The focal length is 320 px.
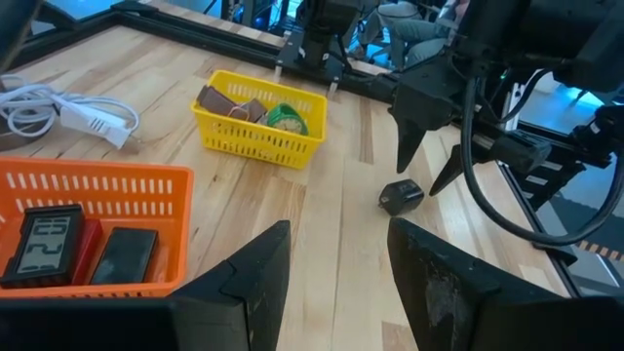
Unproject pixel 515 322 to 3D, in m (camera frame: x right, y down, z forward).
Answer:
(0.032, 0.023, 0.050)

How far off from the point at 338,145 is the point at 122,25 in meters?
0.474

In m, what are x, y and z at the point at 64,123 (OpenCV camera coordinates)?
(-0.263, -0.059, 0.330)

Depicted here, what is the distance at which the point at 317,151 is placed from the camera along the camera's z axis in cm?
44.1

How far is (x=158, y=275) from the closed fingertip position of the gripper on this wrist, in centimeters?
20.8

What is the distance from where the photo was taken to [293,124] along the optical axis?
1.254 feet

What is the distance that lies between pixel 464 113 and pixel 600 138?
1.887 ft

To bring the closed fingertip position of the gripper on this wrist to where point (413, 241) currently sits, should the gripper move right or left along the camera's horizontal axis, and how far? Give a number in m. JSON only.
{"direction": "right", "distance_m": 0.017}

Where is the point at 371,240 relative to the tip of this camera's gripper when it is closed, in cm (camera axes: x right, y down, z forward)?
(5.3, 4.8, 23.5)

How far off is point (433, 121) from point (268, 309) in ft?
0.757

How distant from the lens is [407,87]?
0.862 ft

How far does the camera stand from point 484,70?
265mm

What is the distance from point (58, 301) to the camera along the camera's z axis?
3.4 cm

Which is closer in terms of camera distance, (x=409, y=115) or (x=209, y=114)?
(x=409, y=115)

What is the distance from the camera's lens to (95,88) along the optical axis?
1.379ft

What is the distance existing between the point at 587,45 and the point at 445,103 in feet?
0.299

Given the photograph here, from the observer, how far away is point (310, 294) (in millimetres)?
279

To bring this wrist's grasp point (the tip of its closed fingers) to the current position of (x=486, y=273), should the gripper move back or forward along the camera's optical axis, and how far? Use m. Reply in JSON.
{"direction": "back", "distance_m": 0.043}

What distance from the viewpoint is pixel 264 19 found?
263.9 cm

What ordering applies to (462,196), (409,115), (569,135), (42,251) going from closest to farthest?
(42,251), (409,115), (462,196), (569,135)

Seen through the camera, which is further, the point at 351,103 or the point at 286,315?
the point at 351,103

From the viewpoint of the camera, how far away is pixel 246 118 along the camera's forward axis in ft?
1.163

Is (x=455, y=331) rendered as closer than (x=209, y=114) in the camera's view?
Yes

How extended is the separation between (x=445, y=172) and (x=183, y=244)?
0.257m

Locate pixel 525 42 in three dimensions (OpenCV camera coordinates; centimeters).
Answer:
(16.1, -10.4, 23.8)

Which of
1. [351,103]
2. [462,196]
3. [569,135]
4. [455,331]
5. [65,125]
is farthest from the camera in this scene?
[569,135]
